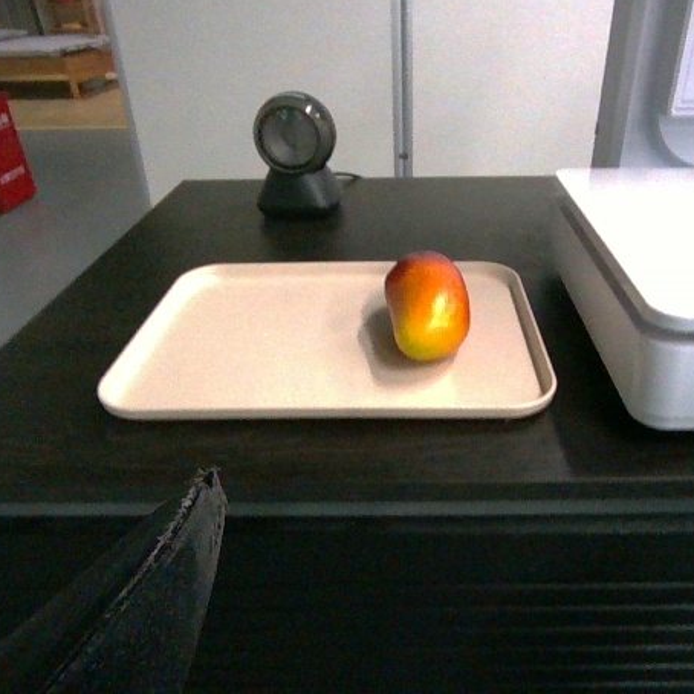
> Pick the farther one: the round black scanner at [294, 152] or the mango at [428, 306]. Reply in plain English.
Of the round black scanner at [294, 152] and the mango at [428, 306], the one sitting further away is the round black scanner.
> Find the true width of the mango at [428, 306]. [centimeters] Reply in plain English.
The width of the mango at [428, 306] is 5.6 centimeters.
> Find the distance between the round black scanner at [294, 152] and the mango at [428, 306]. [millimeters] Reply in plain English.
A straight line from the round black scanner at [294, 152] to the mango at [428, 306] would be 367 millimeters long.
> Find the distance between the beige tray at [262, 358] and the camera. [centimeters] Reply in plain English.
Relative to the camera, the beige tray at [262, 358] sits at a depth of 45.3 centimeters.
